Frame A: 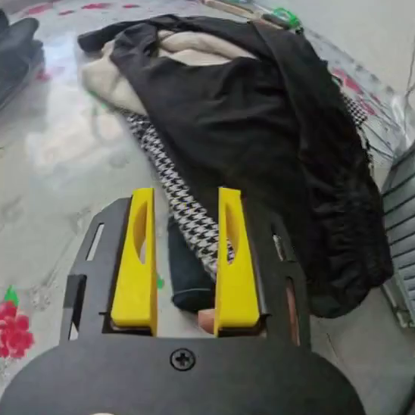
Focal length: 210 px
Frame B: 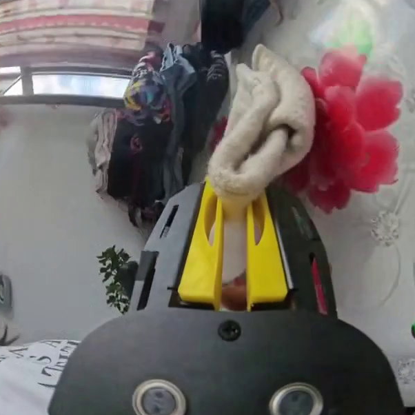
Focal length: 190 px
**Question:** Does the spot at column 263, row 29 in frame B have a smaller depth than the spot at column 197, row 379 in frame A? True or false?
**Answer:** false

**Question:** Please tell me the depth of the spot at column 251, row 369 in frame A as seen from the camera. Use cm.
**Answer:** around 4.5 cm

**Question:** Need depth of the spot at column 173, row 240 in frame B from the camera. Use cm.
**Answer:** around 8.1 cm

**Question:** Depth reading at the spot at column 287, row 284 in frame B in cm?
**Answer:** around 6.3 cm

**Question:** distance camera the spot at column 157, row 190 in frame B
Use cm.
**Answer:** around 78.8 cm

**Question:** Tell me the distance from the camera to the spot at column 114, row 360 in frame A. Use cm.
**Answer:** around 4.3 cm

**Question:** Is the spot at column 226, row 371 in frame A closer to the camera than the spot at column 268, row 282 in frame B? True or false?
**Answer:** true

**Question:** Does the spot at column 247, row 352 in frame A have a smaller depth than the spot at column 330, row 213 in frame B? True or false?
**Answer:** true

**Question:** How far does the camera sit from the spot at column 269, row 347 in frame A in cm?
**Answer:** around 5.0 cm

